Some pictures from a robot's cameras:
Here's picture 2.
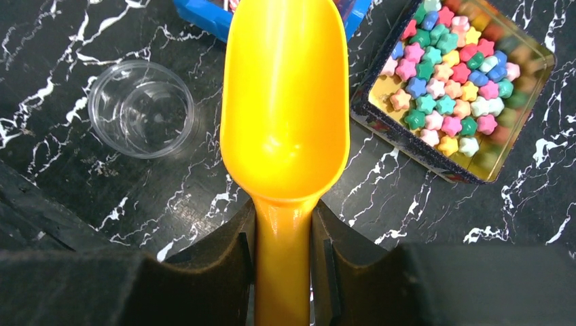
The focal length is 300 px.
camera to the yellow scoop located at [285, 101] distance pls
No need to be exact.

145 millimetres

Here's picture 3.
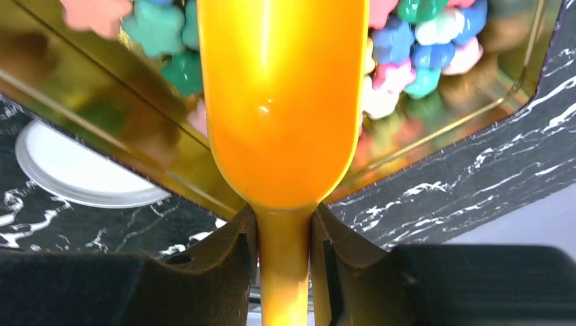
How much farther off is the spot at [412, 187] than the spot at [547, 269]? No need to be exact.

276 millimetres

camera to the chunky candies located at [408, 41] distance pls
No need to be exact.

141 millimetres

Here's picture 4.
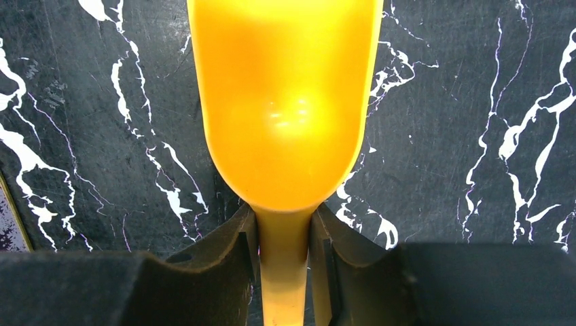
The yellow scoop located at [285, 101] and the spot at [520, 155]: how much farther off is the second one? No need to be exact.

69 millimetres

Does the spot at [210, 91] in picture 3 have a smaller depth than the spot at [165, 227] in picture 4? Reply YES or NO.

YES

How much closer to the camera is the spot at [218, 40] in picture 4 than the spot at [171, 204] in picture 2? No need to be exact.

211 millimetres

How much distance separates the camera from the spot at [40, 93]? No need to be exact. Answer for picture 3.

89 millimetres

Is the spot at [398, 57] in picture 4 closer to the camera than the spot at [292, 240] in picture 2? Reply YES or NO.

NO

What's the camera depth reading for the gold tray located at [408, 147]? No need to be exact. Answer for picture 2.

326 millimetres

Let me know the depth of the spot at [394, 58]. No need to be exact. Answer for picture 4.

145 millimetres

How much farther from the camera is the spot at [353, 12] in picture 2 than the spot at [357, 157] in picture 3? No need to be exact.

43 millimetres

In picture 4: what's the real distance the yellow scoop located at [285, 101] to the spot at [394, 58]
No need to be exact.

72 millimetres

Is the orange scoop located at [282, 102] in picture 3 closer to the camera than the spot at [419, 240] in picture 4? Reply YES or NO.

YES

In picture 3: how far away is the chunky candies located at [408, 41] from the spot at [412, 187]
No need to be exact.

200 millimetres

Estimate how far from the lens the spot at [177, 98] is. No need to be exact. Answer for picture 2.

309 millimetres

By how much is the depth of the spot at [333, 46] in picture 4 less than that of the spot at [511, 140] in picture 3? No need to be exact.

181 millimetres

